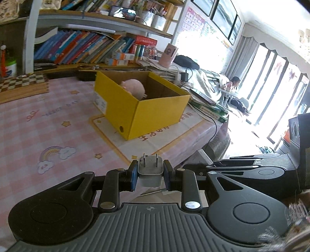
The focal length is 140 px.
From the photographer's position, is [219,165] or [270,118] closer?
[219,165]

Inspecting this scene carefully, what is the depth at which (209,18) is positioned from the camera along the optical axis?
1.407m

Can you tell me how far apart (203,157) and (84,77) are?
59.2cm

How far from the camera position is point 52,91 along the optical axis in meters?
0.443

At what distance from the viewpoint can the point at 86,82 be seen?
575 mm

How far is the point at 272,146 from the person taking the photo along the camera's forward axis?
269.2 cm

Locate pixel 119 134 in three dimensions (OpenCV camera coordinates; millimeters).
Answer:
(-80, 14, 373)

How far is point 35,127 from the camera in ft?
0.950

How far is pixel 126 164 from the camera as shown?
30.2 cm

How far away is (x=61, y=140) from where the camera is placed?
29.2 centimetres

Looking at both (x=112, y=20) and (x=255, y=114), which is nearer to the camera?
(x=112, y=20)

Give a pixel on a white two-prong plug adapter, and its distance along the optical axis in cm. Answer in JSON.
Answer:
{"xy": [150, 170], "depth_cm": 12.5}

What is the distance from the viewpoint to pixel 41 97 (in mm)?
394

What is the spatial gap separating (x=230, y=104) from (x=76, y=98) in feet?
8.529

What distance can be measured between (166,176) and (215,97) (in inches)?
89.63

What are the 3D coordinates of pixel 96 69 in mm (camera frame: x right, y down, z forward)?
(-241, -276, 596)

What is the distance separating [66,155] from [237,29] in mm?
3554

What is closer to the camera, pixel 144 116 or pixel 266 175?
pixel 266 175
